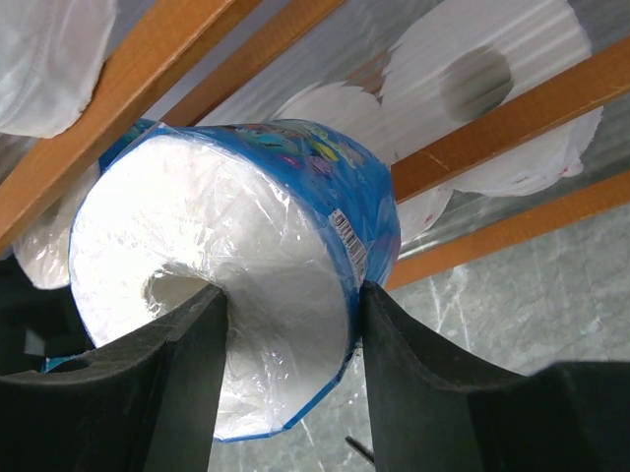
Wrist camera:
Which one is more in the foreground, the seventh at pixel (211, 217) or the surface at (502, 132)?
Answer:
Closer: the seventh at pixel (211, 217)
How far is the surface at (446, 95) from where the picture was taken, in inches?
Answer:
Roughly 9.3 in.
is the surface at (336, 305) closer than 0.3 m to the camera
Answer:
yes
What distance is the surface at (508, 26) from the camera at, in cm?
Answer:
Maybe 21.7 cm.
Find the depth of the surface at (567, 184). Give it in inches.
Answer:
Estimated at 12.1 in.
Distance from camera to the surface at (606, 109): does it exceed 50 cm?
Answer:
no
